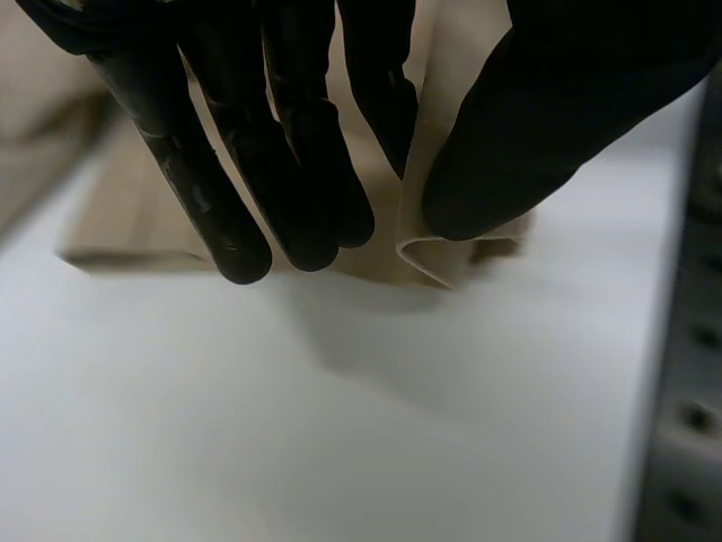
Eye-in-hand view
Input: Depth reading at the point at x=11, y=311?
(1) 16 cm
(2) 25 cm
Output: 2
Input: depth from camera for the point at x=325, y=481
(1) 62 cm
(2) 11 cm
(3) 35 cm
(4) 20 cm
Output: 4
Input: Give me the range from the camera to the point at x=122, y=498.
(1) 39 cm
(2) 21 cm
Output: 2
